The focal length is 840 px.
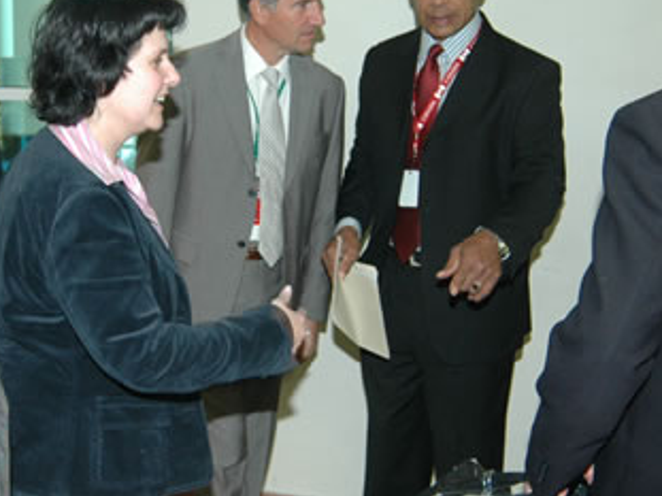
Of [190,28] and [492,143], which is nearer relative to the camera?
[492,143]

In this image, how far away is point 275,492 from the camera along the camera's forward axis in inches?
134

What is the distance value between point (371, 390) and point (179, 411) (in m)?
1.37

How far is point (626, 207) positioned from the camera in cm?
145

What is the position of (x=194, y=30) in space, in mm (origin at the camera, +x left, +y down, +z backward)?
(522, -831, -3177)

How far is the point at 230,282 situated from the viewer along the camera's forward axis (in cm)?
249

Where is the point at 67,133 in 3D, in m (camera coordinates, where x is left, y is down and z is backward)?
(0.48, -0.21, -1.49)

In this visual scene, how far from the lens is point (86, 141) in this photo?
1.49 meters

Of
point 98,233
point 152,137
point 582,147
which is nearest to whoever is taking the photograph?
point 98,233

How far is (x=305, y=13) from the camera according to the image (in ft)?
8.35

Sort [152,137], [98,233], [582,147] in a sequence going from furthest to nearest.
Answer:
[582,147]
[152,137]
[98,233]

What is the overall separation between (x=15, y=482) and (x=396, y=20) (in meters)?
2.18

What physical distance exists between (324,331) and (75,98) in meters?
1.85

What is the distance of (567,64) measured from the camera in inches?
118

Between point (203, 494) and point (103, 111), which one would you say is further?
point (203, 494)

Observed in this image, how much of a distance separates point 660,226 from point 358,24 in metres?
1.91

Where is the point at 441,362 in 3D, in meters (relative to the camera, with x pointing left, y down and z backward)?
(-0.33, 0.35, -2.65)

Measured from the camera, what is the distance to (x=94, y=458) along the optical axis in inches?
57.4

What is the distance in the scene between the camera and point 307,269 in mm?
2761

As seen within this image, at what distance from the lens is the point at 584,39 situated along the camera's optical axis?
298 centimetres

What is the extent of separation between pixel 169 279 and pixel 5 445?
0.45 m

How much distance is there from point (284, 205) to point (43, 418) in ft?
4.19

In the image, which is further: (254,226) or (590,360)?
(254,226)
